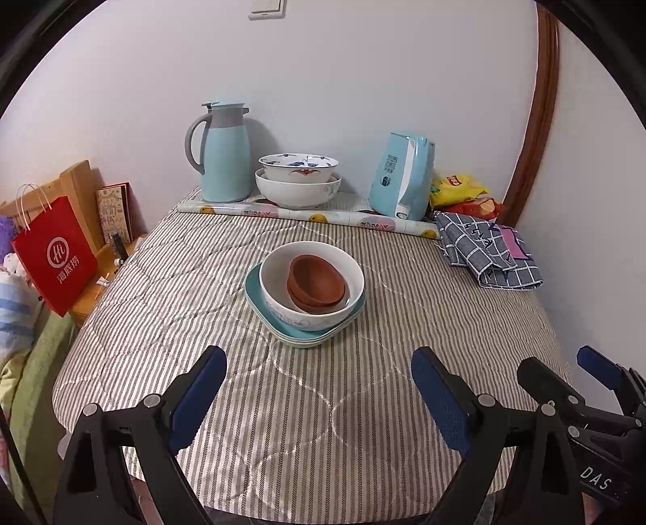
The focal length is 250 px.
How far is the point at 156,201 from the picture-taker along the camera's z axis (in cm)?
66.4

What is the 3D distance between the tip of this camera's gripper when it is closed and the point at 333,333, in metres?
0.162

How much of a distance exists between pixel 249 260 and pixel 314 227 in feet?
0.531

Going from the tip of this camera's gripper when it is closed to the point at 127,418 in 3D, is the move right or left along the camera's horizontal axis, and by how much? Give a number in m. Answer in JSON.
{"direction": "left", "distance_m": 0.065}

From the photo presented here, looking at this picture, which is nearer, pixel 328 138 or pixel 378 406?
pixel 378 406

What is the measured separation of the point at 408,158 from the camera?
17.70 inches

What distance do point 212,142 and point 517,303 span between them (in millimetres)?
739

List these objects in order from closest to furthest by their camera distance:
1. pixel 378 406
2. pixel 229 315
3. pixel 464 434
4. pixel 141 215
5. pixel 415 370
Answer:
pixel 464 434, pixel 415 370, pixel 378 406, pixel 229 315, pixel 141 215

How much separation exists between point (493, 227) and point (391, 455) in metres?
0.528

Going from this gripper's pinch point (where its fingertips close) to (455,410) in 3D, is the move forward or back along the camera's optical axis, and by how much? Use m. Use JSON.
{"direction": "back", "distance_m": 0.060}

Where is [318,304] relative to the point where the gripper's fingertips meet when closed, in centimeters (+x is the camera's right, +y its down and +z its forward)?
(-0.1, -0.8, 14.9)

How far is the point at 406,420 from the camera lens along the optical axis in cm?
23.9

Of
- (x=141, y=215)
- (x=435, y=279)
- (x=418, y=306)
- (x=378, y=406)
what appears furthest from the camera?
(x=141, y=215)

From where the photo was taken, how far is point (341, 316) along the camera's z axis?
0.270 metres

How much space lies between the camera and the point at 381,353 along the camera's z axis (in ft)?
0.995

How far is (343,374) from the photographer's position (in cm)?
27.8

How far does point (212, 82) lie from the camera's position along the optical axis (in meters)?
0.441

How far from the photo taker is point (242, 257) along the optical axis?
0.415 meters

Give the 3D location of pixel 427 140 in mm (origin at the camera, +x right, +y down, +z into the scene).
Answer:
(213, -276, 399)

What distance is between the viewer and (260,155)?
0.593m

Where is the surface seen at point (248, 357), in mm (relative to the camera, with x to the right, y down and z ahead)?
(-85, 91, 280)

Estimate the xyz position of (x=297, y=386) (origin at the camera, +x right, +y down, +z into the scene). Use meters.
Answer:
(-0.024, 0.119, 0.262)

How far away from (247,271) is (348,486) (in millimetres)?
335

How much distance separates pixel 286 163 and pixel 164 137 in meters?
0.388

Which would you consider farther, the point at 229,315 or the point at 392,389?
the point at 229,315

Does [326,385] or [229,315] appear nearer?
[326,385]

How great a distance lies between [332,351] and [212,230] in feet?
1.125
